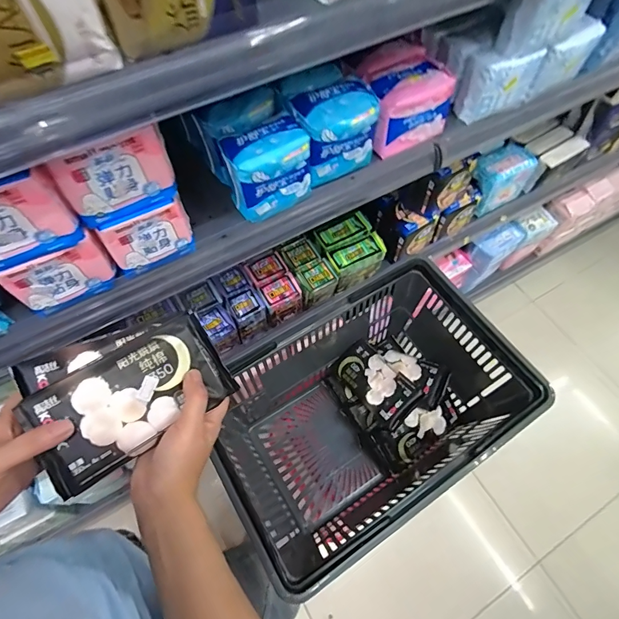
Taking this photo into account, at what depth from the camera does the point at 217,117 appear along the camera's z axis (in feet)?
1.622

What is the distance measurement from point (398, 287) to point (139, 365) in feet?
1.785

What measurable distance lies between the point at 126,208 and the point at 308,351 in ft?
1.523

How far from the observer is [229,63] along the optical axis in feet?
1.123

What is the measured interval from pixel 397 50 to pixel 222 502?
1103 millimetres

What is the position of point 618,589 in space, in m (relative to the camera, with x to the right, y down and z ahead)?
(0.837, 0.758, 1.041)

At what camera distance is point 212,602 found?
0.964ft

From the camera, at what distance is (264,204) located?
1.689 ft

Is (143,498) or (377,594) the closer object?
(143,498)

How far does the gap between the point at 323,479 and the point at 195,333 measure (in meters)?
0.478

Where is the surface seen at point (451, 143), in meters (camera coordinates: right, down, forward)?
(0.226, -0.264, 0.610)

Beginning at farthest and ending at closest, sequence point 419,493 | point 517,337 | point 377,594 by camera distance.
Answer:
1. point 517,337
2. point 377,594
3. point 419,493

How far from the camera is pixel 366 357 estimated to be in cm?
74.1

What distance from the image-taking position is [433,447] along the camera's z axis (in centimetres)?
70.0

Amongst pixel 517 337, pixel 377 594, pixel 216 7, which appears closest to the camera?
pixel 216 7

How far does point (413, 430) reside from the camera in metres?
0.698

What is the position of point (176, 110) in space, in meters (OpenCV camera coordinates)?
(-0.118, -0.177, 0.342)

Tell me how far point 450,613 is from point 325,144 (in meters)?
1.135

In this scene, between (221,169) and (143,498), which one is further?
(221,169)

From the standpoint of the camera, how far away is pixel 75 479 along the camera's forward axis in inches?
12.49

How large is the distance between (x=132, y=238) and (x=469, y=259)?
91.4 centimetres

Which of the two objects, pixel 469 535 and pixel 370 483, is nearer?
pixel 370 483

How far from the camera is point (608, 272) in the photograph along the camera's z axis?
1575 millimetres
